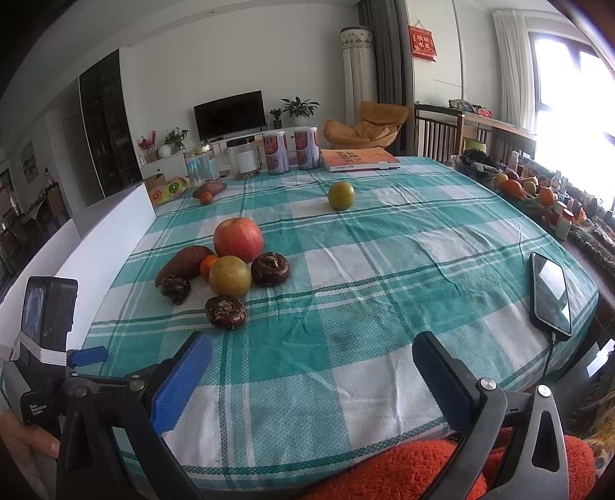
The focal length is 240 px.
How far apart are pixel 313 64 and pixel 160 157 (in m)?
2.298

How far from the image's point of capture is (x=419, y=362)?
101mm

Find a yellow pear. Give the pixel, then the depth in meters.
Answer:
[230, 275], 0.239 meters

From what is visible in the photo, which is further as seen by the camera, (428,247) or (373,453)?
(428,247)

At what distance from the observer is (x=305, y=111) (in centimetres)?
243.3

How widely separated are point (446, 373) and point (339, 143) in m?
2.088

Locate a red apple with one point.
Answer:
[239, 237]

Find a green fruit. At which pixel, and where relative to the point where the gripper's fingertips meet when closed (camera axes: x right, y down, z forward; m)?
[341,195], offset (0.051, -0.155, 0.261)

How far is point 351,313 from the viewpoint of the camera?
0.233m

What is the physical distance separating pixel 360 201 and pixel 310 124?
273.3cm

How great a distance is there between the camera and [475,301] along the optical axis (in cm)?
22.2

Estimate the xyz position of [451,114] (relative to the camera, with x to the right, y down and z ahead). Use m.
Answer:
(1.186, -1.271, 1.434)

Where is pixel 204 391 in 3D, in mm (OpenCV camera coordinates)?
(-94, 111, 171)

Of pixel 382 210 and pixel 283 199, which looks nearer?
pixel 382 210

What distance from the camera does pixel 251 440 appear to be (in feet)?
0.457

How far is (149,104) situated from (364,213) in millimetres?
3318

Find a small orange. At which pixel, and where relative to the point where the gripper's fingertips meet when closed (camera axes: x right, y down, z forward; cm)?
[206, 197], offset (-24.4, -19.1, 36.7)

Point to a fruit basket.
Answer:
[519, 189]

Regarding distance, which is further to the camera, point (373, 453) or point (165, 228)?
point (165, 228)

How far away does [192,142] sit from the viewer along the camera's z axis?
8.102 feet

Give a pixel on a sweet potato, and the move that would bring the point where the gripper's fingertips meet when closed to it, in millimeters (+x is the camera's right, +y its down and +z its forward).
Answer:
[185, 263], offset (-167, -38, 150)

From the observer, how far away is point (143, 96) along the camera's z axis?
6.126ft

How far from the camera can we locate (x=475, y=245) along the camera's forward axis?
300 mm
